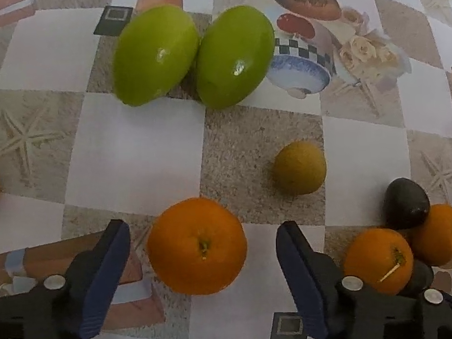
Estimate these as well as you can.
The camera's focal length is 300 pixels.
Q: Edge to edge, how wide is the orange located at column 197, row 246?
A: about 3.9 cm
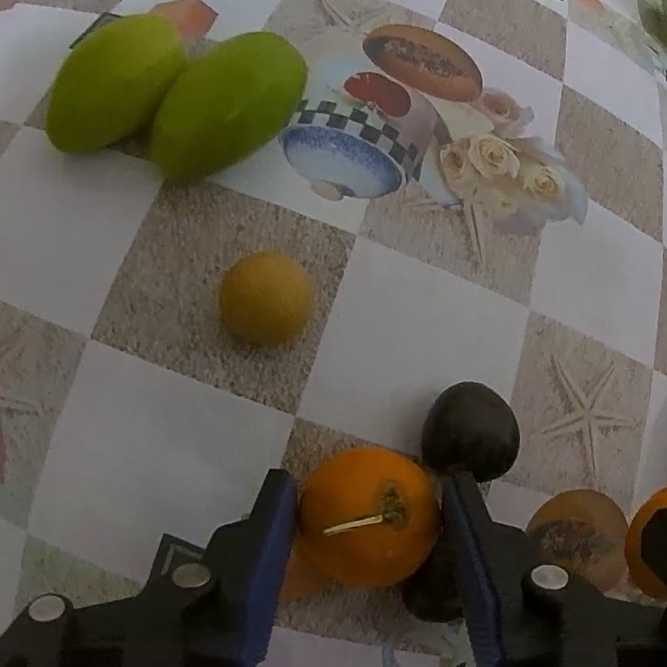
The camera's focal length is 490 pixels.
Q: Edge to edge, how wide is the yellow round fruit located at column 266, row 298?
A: about 2.7 cm
